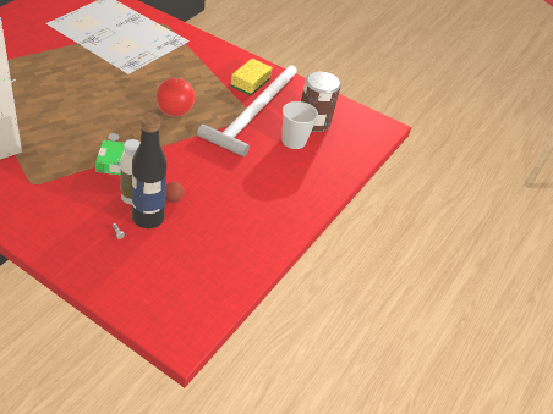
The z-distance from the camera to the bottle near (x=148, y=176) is 1.1 metres.
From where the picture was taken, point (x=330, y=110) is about 1.4 metres away.
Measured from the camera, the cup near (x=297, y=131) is 1.4 metres away.
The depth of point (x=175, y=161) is 1.3 metres.
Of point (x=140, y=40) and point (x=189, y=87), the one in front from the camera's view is point (x=189, y=87).
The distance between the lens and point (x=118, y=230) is 1.2 metres.
